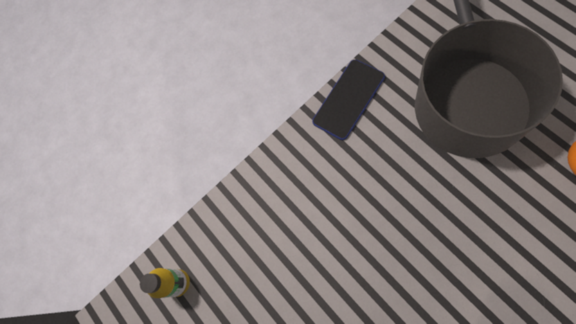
Which of these two is further from the camera: the phone at (348,99), the bottle at (165,283)?
The phone
Which of these two is further from the camera: the pot at (485,85), the spot at pixel (200,165)?
The spot at pixel (200,165)
Which of these two is further from the camera: the spot at pixel (490,292), the spot at pixel (320,119)?
The spot at pixel (320,119)
